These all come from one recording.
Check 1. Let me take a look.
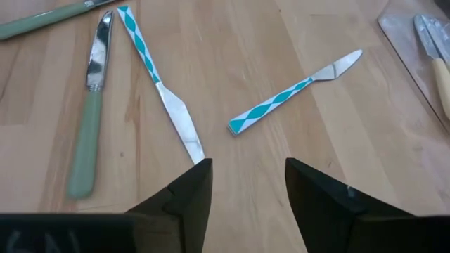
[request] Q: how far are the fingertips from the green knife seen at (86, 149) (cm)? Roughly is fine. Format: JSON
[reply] {"estimate_cm": 15}
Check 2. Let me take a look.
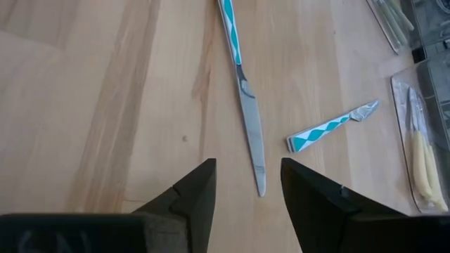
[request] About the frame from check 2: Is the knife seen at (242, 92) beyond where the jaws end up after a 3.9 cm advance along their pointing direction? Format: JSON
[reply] {"estimate": true}
